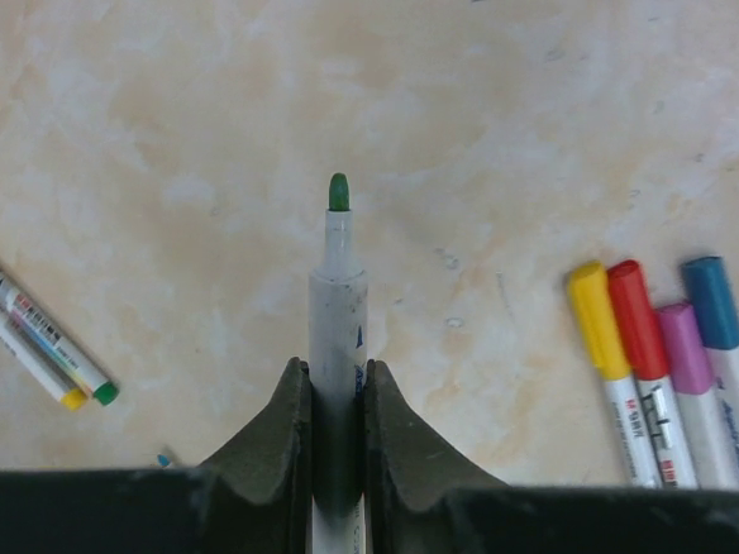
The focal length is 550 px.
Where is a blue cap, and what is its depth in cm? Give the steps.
Pixel: (701, 271)
Edge pixels: (699, 258), (726, 349)
Size in pixels = √((726 − 699)² + (349 − 258)²) = 95 px
Actual size ≈ 3.2 cm
Depth = focal length × actual size / size in pixels = 550 × 3.2 / 95 = 18.5 cm
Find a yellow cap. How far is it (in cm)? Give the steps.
Pixel: (589, 294)
Edge pixels: (583, 265), (611, 379)
Size in pixels = √((611 − 583)² + (379 − 265)²) = 117 px
Actual size ≈ 4.2 cm
Depth = focal length × actual size / size in pixels = 550 × 4.2 / 117 = 19.7 cm
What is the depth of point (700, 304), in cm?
18.4
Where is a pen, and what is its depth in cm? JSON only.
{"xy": [67, 395], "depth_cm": 26.3}
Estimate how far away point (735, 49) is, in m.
0.171
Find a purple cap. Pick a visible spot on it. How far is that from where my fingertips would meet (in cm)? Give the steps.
Where the fingertips would meet: pixel (342, 375), depth ≈ 14.9 cm
Purple cap: pixel (690, 367), depth ≈ 18.6 cm
Forward = object depth − fingertip depth = 18.6 − 14.9 = 3.7 cm
Right of the fingertips ≈ 11.9 cm
Down from the fingertips ≈ 0.2 cm
Distance = √(forward² + right² + down²) = √(3.7² + 11.9² + 0.2²) = 12.5 cm
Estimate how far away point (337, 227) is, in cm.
10.8
